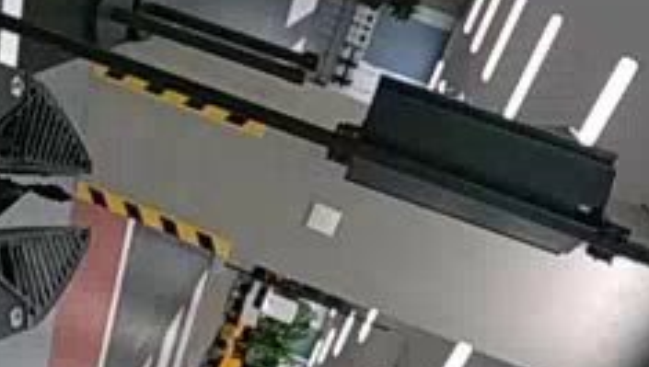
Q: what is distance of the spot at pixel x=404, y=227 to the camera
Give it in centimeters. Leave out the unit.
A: 257.2
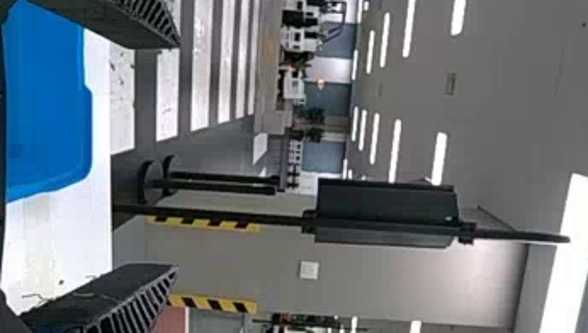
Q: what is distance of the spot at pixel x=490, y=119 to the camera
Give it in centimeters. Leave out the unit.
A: 320.3
